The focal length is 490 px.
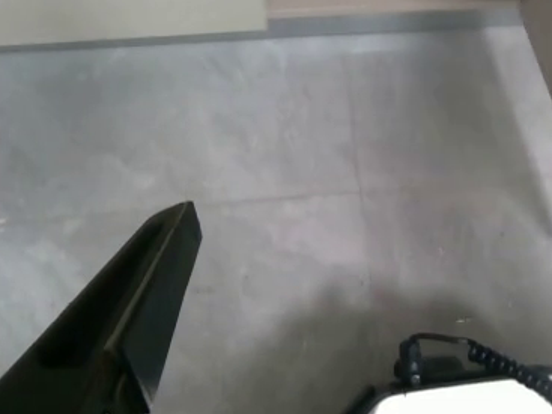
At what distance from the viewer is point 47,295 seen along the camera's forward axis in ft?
2.477

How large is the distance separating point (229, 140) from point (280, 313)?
0.282 metres

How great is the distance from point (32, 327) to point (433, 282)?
1.986 feet

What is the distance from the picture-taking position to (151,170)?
0.783 m

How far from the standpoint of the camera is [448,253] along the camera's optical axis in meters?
0.758

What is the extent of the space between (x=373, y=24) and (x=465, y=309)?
483 mm

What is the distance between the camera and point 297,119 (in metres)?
0.801

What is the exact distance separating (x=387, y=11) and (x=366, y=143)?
0.654 feet

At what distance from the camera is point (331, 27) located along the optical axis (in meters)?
0.800

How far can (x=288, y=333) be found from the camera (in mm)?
742

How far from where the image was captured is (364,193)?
775 mm

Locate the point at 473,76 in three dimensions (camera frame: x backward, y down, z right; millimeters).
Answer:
(-807, -224, 336)

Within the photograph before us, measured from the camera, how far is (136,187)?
0.778 m

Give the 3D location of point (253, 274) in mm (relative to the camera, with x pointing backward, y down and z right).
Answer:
(-756, 105, -32)

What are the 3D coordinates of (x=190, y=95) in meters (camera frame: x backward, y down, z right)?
(-0.811, -0.174, -0.131)

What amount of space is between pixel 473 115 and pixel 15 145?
719mm

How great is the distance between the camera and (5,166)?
78.4 cm

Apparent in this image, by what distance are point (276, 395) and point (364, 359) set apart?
146 millimetres
